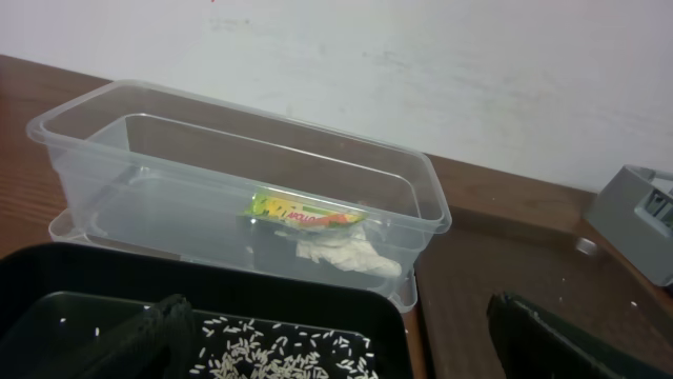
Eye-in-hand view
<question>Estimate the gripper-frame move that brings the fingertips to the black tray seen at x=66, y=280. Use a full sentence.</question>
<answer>The TCP reaches the black tray seen at x=66, y=280 after a tool-frame translation of 19.3 centimetres to the left, 9.1 centimetres down and 11.6 centimetres forward.</answer>
